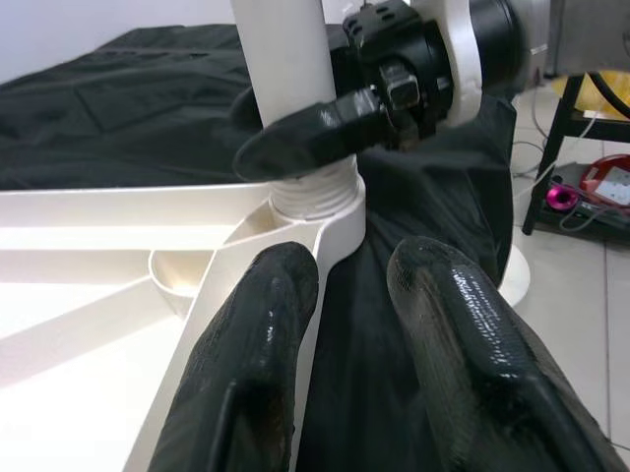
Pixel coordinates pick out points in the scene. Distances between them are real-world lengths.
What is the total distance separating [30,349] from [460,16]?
0.237m

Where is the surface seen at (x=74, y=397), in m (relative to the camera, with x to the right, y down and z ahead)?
(-0.106, 0.071, 0.174)

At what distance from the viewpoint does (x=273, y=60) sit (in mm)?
179

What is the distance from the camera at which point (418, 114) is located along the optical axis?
0.185 m

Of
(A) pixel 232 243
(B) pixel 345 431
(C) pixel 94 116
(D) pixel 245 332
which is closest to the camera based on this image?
(D) pixel 245 332

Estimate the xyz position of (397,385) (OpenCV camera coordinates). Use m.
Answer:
(0.033, 0.064, 0.169)

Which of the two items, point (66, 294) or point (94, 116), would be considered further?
point (94, 116)

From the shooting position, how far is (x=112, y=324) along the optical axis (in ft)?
0.623

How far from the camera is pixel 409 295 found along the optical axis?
0.277 ft

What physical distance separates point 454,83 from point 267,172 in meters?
0.093

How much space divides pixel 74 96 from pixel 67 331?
32.0 cm

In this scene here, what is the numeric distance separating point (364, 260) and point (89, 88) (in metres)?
0.375

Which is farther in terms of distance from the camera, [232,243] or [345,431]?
[232,243]

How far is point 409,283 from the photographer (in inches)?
3.28

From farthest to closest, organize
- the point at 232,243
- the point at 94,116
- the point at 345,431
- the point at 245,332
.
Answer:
1. the point at 94,116
2. the point at 232,243
3. the point at 345,431
4. the point at 245,332

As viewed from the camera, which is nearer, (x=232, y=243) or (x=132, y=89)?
(x=232, y=243)

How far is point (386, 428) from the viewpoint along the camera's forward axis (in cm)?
15.8

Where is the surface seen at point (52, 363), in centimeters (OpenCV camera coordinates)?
(-12.3, 6.0, 18.5)

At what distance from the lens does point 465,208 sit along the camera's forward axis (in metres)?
0.246

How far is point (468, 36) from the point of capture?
0.555 feet

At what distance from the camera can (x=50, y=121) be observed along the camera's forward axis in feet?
1.230

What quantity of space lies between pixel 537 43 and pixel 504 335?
6.76 inches

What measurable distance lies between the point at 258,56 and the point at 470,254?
0.490 ft
